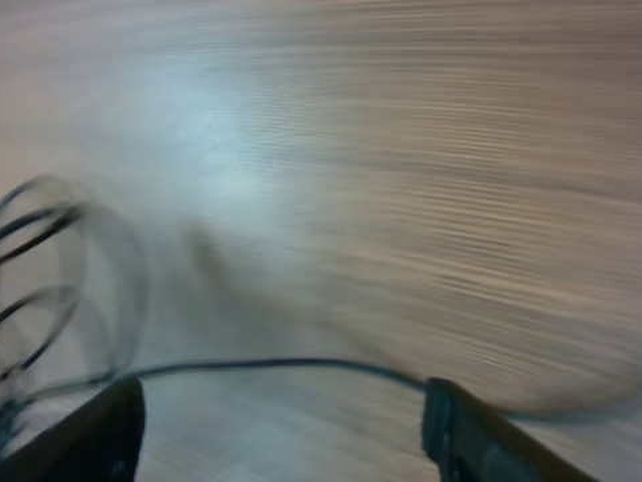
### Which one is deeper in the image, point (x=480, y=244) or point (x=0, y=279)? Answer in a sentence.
Point (x=0, y=279) is the farther one.

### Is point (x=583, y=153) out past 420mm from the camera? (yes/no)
No

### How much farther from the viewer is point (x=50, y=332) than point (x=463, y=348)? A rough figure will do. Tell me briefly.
Estimated 99mm.

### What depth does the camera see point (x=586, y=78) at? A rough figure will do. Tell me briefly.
Roughly 185mm.

